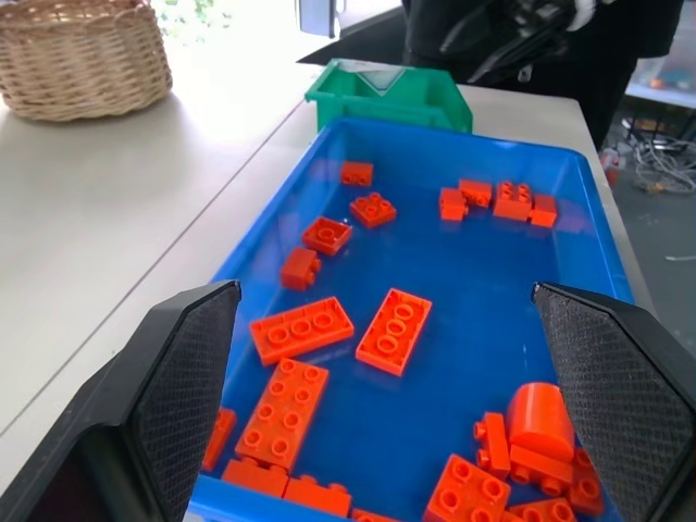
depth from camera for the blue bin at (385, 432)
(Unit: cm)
22.8
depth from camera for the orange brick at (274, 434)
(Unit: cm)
21.7
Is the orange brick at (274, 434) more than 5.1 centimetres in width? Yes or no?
No
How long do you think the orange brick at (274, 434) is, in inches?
2.2
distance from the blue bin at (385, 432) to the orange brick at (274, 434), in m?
0.058
